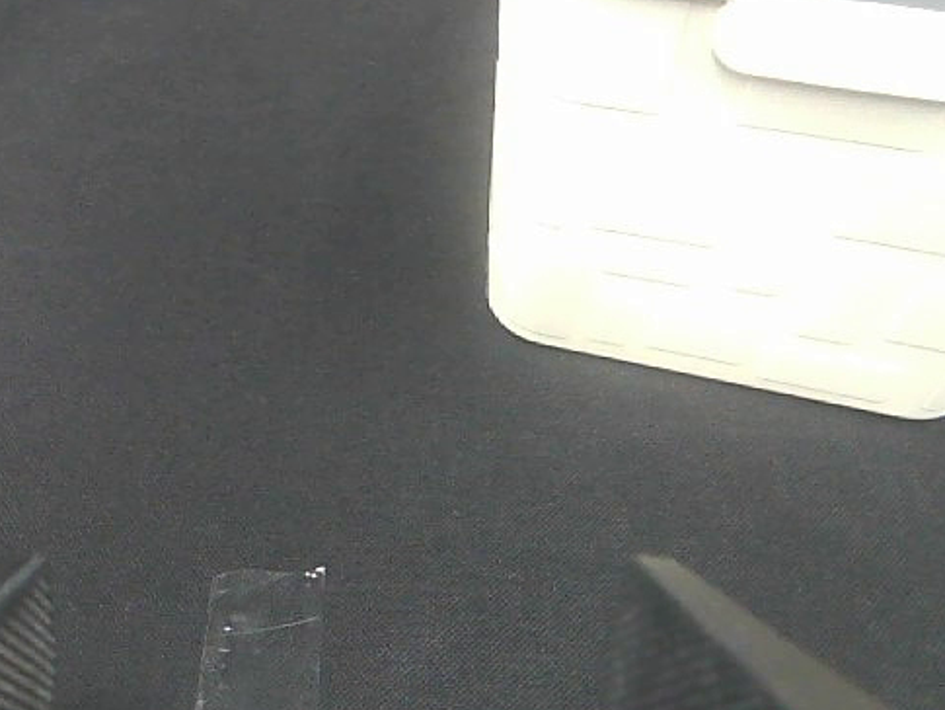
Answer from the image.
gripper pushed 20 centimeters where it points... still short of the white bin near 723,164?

Yep

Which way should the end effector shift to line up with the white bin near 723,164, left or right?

right

